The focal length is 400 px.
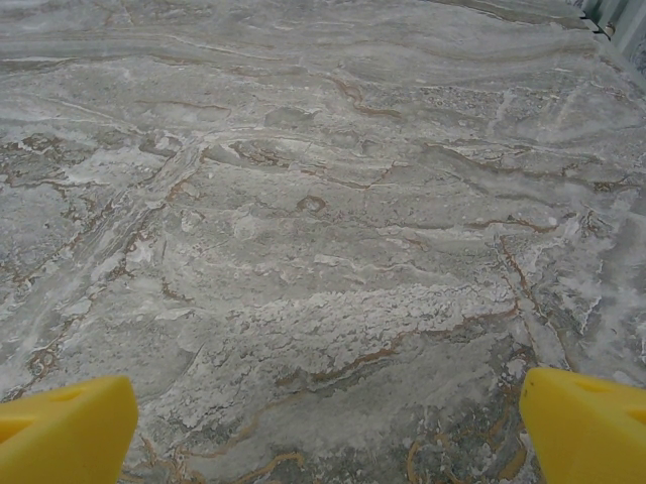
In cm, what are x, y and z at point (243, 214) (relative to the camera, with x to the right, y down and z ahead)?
(-4.2, -1.5, 20.5)

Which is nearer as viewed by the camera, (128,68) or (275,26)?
(128,68)

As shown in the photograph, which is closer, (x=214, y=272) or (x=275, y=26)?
(x=214, y=272)

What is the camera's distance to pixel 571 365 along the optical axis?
156 mm

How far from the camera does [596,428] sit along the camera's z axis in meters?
0.07

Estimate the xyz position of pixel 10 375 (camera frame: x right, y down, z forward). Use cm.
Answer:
(-12.4, 5.3, 15.4)

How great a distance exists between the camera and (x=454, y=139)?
0.24m

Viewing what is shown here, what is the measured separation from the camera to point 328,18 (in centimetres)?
34.1

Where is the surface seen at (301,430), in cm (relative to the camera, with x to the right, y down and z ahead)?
(-0.8, 6.8, 14.2)

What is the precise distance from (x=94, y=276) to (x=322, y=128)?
0.499 feet

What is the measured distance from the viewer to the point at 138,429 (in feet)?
0.47

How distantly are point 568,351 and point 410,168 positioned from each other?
120 millimetres

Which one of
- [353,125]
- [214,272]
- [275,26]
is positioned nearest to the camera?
[214,272]

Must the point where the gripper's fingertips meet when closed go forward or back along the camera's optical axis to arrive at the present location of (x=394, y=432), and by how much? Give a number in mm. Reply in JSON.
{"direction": "forward", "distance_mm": 48}

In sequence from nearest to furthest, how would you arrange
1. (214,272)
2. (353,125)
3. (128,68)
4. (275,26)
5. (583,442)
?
(583,442)
(214,272)
(353,125)
(128,68)
(275,26)

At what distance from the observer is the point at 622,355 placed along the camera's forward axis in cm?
15.8

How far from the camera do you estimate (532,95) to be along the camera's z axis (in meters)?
0.27

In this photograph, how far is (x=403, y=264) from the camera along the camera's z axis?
185mm

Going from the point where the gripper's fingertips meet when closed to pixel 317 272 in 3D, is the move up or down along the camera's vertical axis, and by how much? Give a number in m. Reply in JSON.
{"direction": "up", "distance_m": 0.021}

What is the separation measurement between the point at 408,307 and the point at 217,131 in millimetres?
161

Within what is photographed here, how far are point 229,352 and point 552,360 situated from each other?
0.13 metres

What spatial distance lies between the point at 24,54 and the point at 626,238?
0.42 metres

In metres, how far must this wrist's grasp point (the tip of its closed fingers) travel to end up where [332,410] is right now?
0.06

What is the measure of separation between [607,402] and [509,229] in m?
0.14

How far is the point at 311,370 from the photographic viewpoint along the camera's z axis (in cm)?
15.5

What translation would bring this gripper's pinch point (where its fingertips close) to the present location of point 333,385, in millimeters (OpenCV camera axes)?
(2, 20, 58)

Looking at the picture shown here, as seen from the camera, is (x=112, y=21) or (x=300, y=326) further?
(x=112, y=21)
